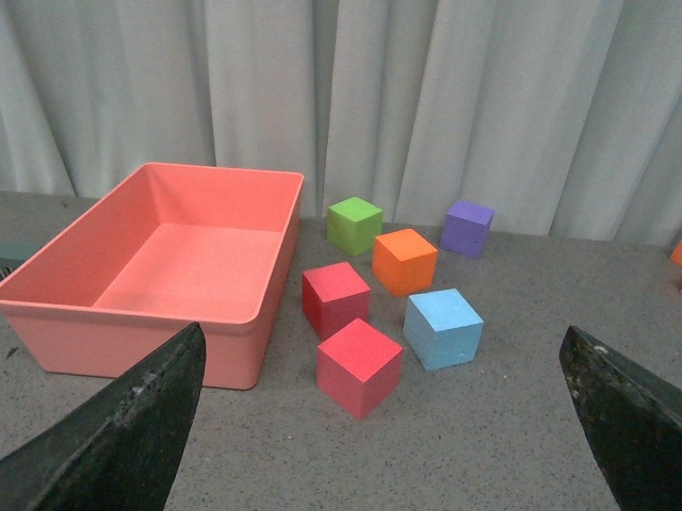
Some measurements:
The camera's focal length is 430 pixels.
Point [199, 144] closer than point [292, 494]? No.
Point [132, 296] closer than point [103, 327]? No.
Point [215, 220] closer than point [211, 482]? No.
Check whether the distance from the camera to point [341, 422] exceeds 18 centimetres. Yes.
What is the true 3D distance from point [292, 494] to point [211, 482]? Approx. 6.7 centimetres.
